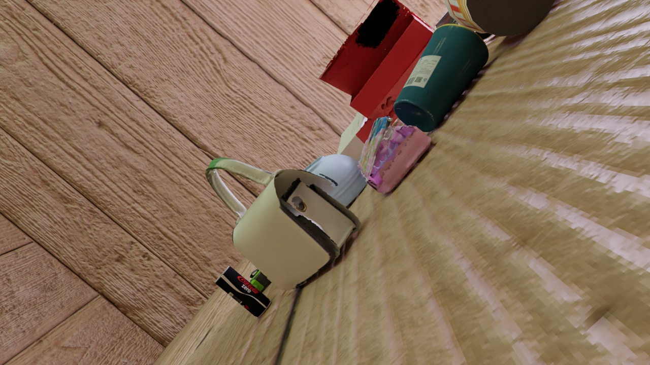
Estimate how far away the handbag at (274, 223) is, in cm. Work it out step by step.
Opposite edges: (217, 158), (309, 278)
Physical span ≈ 17.7 cm
Span in pixels = √((309 − 217)² + (278 − 158)²) = 151 px
Focal length ≈ 470 px
Depth = focal length × physical span / span in pixels = 470 × 17.7 / 151 = 55.1 cm
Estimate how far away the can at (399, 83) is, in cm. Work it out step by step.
Opposite edges: (417, 57), (390, 108)
Physical span ≈ 12.9 cm
Span in pixels = √((417 − 390)² + (108 − 57)²) = 58 px
Depth = focal length × physical span / span in pixels = 470 × 12.9 / 58 = 104.5 cm
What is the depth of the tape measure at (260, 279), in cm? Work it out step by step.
Opposite edges: (251, 273), (267, 287)
Physical span ≈ 4.0 cm
Span in pixels = √((267 − 251)² + (287 − 273)²) = 21 px
Depth = focal length × physical span / span in pixels = 470 × 4.0 / 21 = 89.5 cm
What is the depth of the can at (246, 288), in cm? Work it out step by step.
Opposite edges: (221, 273), (265, 310)
Physical span ≈ 8.2 cm
Span in pixels = √((265 − 221)² + (310 − 273)²) = 57 px
Depth = focal length × physical span / span in pixels = 470 × 8.2 / 57 = 67.6 cm
